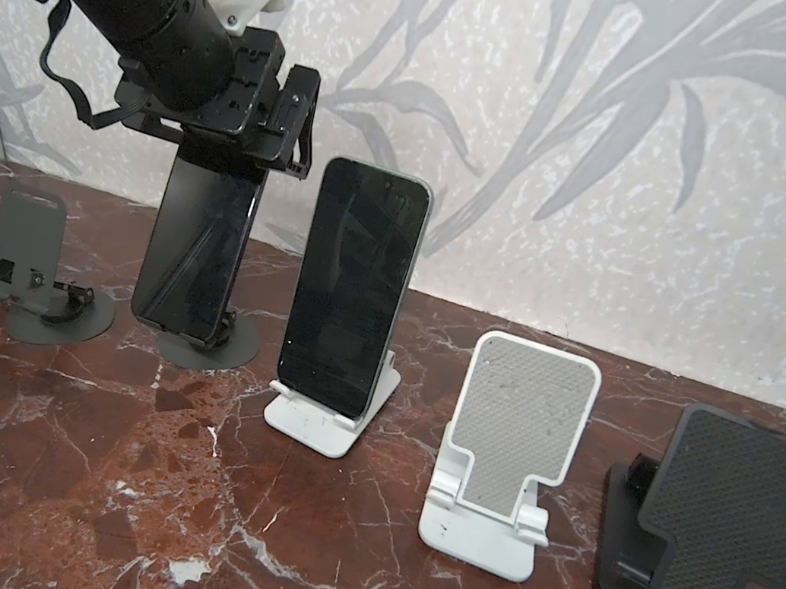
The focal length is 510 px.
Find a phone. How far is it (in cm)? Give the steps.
Position in the image: (370, 214)
Edge pixels: (316, 400), (383, 169)
Size in pixels = √((383 - 316)² + (400 - 169)²) = 241 px
Actual size ≈ 14.3 cm
Depth = focal length × actual size / size in pixels = 510 × 14.3 / 241 = 30.3 cm
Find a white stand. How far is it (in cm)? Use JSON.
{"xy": [299, 417], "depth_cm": 36.1}
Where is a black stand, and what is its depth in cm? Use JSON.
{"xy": [715, 518], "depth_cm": 25.7}
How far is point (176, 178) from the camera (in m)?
0.38
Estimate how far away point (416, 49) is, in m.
0.49
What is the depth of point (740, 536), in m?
0.25
